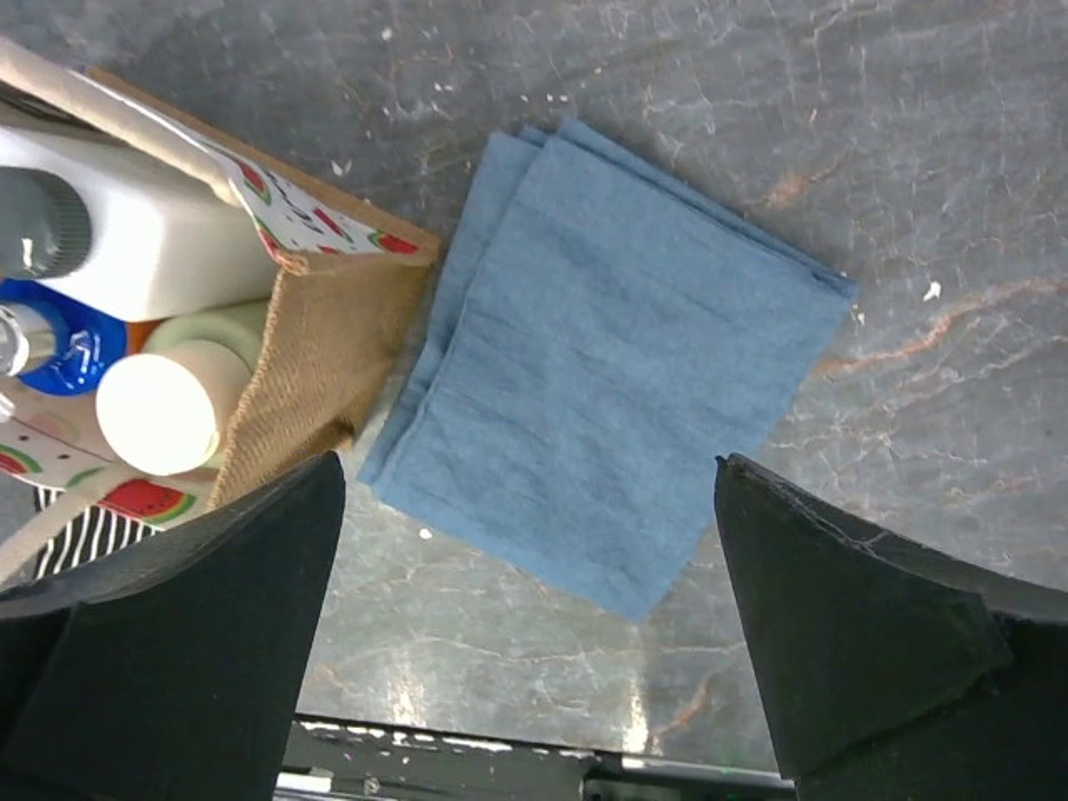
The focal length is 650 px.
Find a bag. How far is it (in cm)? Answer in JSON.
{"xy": [354, 262], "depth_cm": 27.0}
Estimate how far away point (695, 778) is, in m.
0.440
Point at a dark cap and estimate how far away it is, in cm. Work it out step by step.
Location: (45, 226)
Endpoints: (45, 172), (45, 277)
Apparent size = 277 - 172 = 105 px
Actual size ≈ 3.4 cm
Distance from the camera = focal length * actual size / apparent size = 650 * 3.4 / 105 = 21.0 cm
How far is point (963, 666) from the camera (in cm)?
6.5
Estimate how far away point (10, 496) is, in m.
0.444
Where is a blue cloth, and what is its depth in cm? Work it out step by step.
Location: (624, 337)
Endpoints: (480, 546), (689, 189)
Apparent size = sqrt((689 - 480)^2 + (546 - 189)^2) = 414 px
Actual size ≈ 23.1 cm
Distance from the camera = focal length * actual size / apparent size = 650 * 23.1 / 414 = 36.3 cm
